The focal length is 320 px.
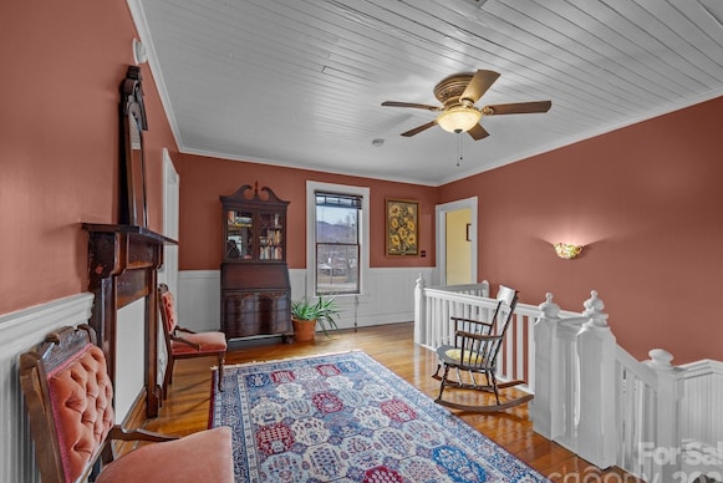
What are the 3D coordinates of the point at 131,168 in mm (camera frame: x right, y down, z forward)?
(-1292, -405, 1863)

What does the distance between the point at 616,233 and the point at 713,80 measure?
146 cm

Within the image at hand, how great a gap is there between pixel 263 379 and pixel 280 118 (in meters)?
2.64

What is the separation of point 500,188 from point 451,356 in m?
3.05

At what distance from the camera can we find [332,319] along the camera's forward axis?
5.22m

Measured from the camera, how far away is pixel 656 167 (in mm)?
3101

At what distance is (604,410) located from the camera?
1.87m

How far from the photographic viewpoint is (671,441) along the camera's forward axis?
1796 mm

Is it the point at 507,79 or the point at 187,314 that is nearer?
the point at 507,79

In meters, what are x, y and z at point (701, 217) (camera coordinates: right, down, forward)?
(2.96, -0.21, 2.77)

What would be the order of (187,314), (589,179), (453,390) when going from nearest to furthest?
1. (453,390)
2. (589,179)
3. (187,314)

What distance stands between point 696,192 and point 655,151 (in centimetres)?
55

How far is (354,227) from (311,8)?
387 centimetres

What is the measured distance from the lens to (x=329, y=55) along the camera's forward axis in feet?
7.78

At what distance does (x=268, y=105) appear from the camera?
10.4 ft

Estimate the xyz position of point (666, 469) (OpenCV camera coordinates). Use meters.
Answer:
(1.78, 1.34, 1.82)

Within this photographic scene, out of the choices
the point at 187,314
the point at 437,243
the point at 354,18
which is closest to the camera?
the point at 354,18

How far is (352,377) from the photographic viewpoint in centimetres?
314

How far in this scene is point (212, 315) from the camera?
15.0 feet

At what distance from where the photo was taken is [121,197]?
1.83 m

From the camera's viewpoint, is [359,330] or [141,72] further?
[359,330]

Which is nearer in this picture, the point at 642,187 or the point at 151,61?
the point at 151,61

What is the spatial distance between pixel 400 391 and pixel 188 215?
3.55 meters
